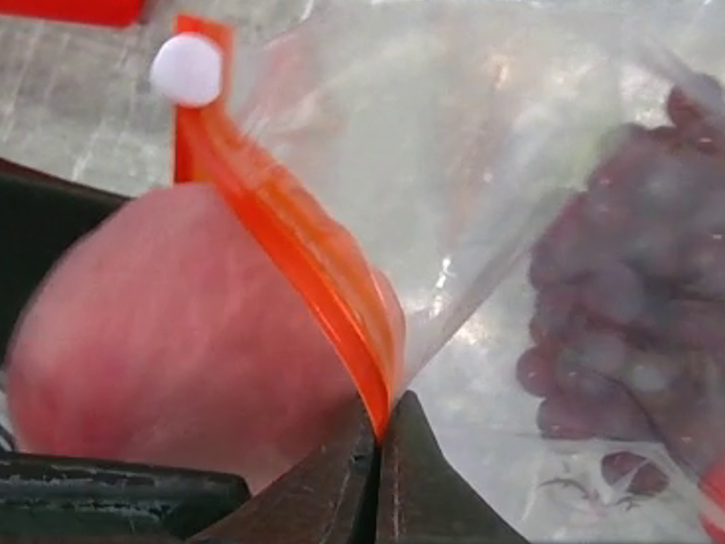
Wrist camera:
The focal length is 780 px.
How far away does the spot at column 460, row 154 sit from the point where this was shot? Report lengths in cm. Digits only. 36.4
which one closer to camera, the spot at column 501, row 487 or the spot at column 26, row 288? spot at column 26, row 288
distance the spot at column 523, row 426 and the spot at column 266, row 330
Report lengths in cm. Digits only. 22.8
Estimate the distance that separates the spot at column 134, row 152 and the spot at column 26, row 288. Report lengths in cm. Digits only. 35.5
